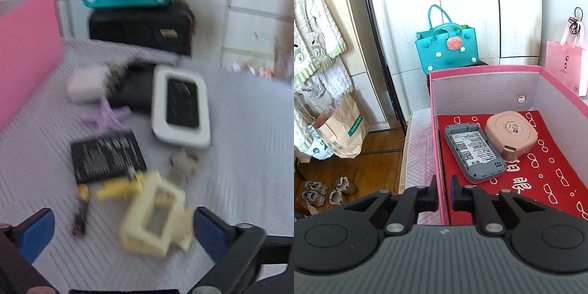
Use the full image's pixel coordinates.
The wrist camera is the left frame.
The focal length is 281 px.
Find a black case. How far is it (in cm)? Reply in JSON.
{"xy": [142, 27], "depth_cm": 87.7}
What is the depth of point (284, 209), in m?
0.217
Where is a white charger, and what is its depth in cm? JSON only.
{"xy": [86, 85], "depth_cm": 30.8}
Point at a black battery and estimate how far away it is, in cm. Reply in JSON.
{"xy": [108, 156], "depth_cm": 25.9}
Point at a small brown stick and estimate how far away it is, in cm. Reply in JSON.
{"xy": [82, 209], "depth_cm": 22.6}
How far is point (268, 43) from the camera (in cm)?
101.2
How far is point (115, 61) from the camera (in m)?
0.379
